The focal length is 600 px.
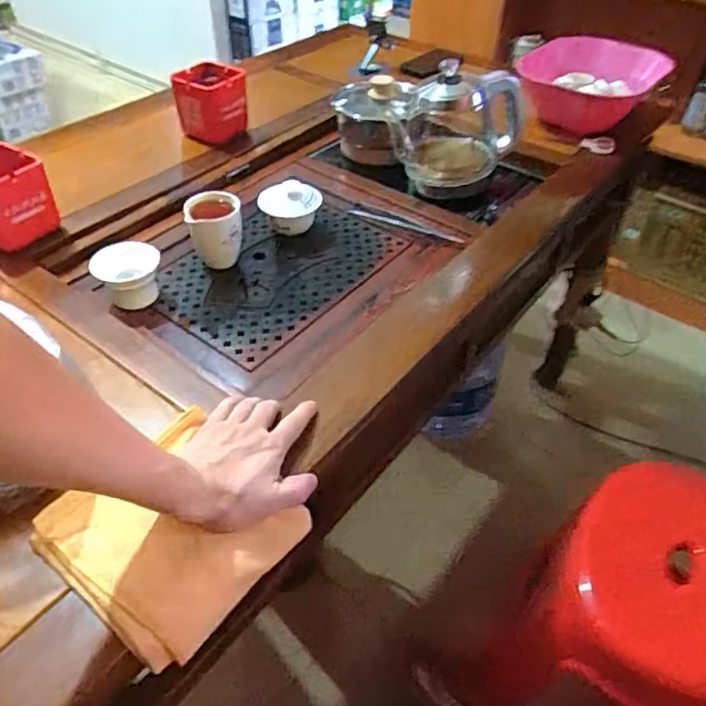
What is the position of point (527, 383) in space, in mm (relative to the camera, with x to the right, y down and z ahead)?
(519, 92, 1785)

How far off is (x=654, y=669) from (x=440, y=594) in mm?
576

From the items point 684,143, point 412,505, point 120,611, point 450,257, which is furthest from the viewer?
point 684,143

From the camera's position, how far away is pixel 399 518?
1373 millimetres

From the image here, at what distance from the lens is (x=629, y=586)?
831mm

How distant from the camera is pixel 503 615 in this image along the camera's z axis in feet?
3.645

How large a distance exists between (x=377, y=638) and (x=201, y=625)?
880mm

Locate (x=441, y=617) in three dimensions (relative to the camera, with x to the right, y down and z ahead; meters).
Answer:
(0.181, 0.537, 1.218)

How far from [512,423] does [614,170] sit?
0.771 m

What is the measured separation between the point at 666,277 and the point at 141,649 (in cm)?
200.8

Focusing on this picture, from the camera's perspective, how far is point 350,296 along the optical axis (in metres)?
0.776

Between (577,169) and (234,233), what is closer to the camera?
(234,233)

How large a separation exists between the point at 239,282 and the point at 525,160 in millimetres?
558

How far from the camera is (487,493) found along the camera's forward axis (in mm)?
1358

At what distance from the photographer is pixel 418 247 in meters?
0.854

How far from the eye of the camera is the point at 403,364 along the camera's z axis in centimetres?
64.2

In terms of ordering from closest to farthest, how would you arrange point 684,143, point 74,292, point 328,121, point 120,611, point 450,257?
1. point 120,611
2. point 74,292
3. point 450,257
4. point 328,121
5. point 684,143

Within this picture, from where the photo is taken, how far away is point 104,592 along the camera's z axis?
44.4 cm

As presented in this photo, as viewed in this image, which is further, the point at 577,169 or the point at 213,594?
the point at 577,169

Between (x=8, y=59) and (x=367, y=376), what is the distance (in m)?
2.514

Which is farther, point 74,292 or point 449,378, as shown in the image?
point 449,378

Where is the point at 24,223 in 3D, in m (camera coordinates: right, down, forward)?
(-0.420, -0.166, 0.764)

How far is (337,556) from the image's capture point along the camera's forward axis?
4.413 feet
